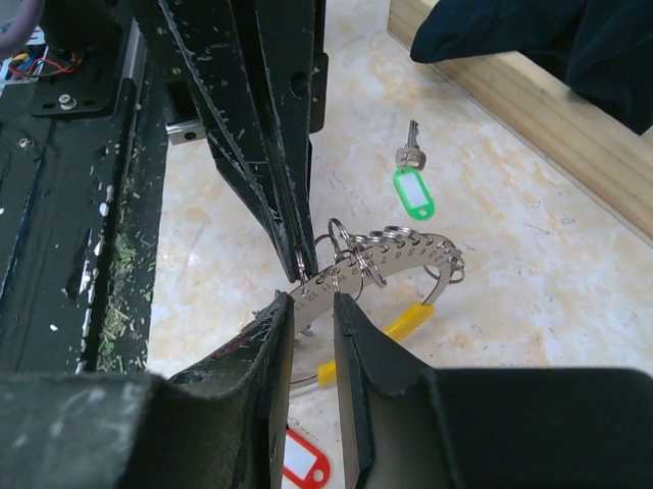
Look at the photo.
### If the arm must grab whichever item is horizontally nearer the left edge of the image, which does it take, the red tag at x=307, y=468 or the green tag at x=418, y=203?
the red tag

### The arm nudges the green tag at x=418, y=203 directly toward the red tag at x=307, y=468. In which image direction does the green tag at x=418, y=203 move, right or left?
left

